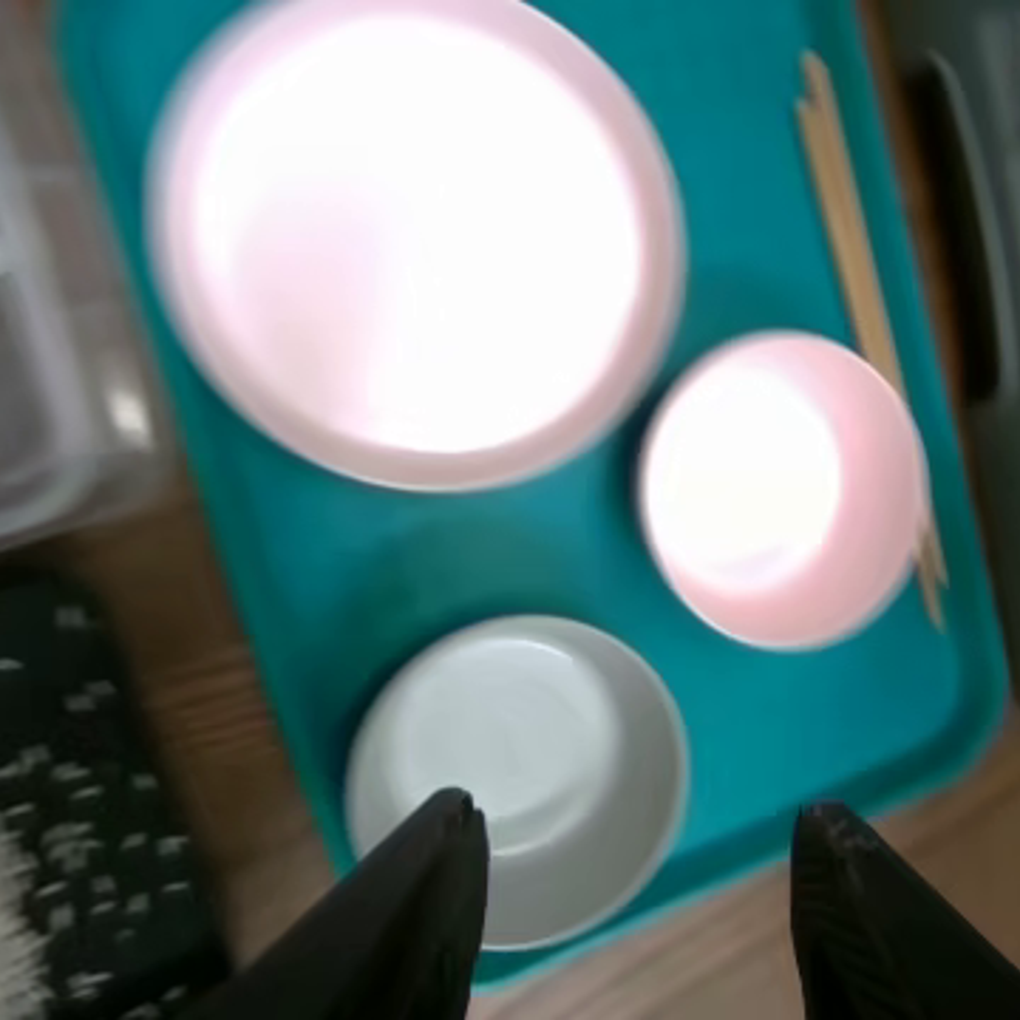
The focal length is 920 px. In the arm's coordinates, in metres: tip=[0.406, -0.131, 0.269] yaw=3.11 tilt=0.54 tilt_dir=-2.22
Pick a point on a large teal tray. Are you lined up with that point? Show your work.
Large teal tray: at (366, 568)
Where the gripper would land: (407, 580)
Offset right in the image: about -0.015 m
Offset up in the image: about 0.006 m
Image right, in the arm's axes = (cos(yaw), sin(yaw)) = (cos(3.11), sin(3.11)) = (-1.000, 0.032)
Image up, in the arm's axes = (-sin(yaw), cos(yaw)) = (-0.032, -1.000)
Move = offset right * image right + offset up * image up = -0.015 * (-1.000, 0.032) + 0.006 * (-0.032, -1.000) = (0.015, -0.006) m
Target = tip + move = (0.406, -0.131) + (0.015, -0.006) = (0.421, -0.137) m
Distance to move = sqrt(0.015^2 + (-0.006)^2) = 0.016 m
Lined up (within 0.02 m)? 0.016 < 0.02, so yes
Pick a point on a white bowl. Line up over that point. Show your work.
White bowl: at (417, 216)
Where the gripper would land: (407, 580)
Offset right in the image: about 0.003 m
Offset up in the image: about 0.139 m
Image right, in the arm's axes = (cos(yaw), sin(yaw)) = (cos(3.11), sin(3.11)) = (-1.000, 0.032)
Image up, in the arm's axes = (-sin(yaw), cos(yaw)) = (-0.032, -1.000)
Move = offset right * image right + offset up * image up = 0.003 * (-1.000, 0.032) + 0.139 * (-0.032, -1.000) = (-0.007, -0.139) m
Target = tip + move = (0.406, -0.131) + (-0.007, -0.139) = (0.399, -0.270) m
Distance to move = sqrt((-0.007)^2 + (-0.139)^2) = 0.139 m
Lined up already (within 0.02 m)? 0.139 >= 0.02, so no
